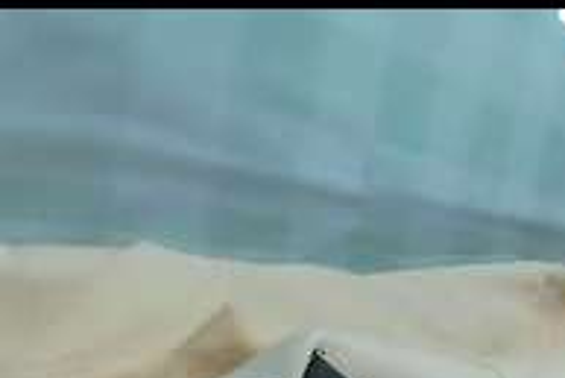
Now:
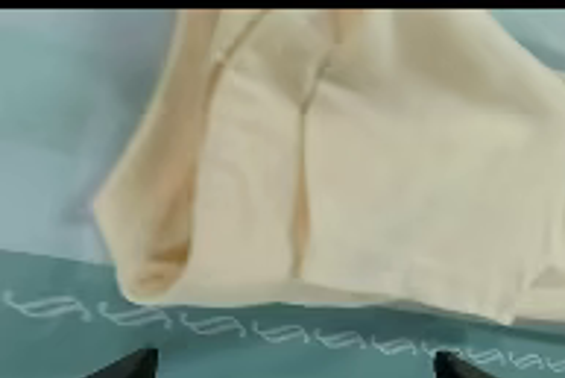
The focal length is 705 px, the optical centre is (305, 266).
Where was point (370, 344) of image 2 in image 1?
out of view
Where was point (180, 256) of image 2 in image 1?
out of view
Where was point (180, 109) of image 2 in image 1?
out of view
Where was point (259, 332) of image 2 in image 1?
out of view
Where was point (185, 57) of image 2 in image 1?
out of view
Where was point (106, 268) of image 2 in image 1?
out of view
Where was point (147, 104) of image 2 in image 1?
out of view
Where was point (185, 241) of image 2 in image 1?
out of view
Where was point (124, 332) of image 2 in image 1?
out of view
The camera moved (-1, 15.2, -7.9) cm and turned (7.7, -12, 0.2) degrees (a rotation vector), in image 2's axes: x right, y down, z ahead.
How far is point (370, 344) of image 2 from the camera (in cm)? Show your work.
Same point in image 1: out of view, so can't triangulate
Depth by eye ~ 35.5 cm
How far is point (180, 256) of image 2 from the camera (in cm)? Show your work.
Same point in image 1: out of view, so can't triangulate
Depth by eye ~ 29.9 cm
